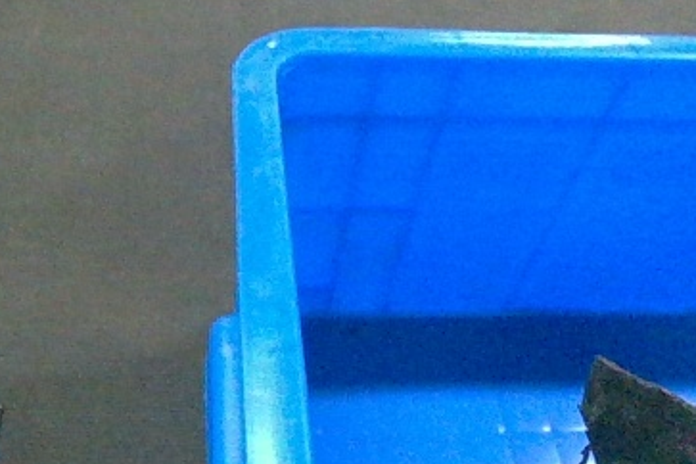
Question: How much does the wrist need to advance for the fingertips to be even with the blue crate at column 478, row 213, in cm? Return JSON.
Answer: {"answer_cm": 21.7}

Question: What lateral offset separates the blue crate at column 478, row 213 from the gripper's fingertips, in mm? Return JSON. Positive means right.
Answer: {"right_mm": 94}

